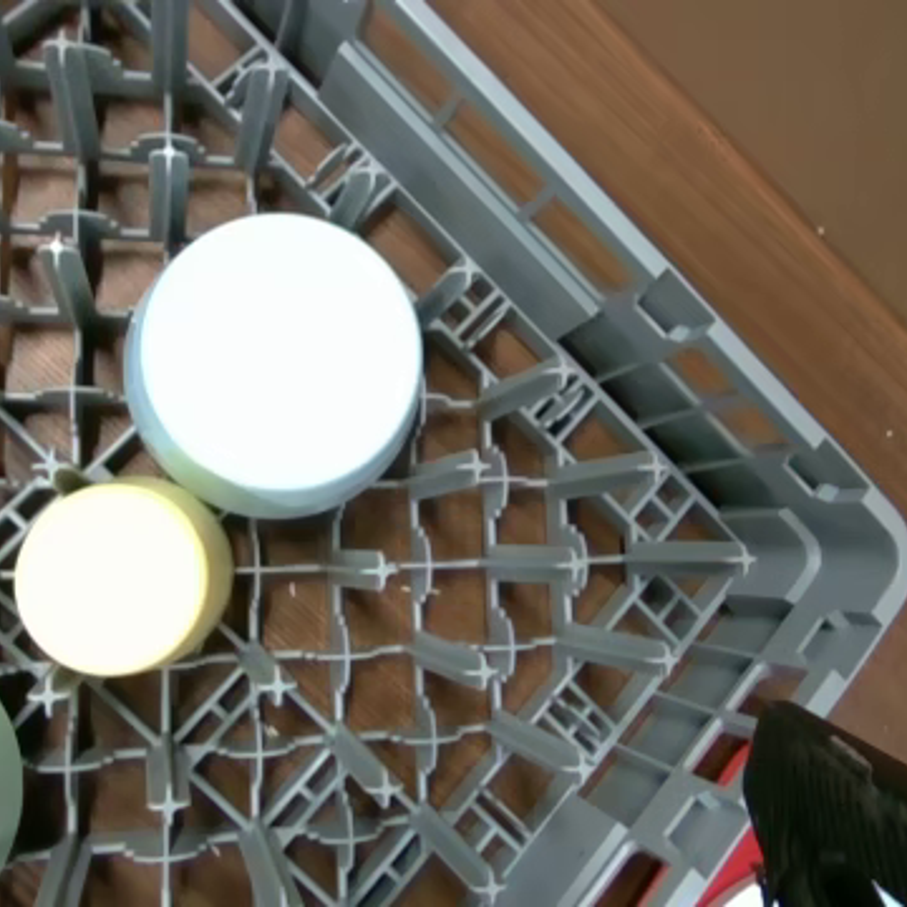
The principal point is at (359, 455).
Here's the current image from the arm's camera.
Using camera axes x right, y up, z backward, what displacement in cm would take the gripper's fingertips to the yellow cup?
(-6.9, -0.3, -14.9)
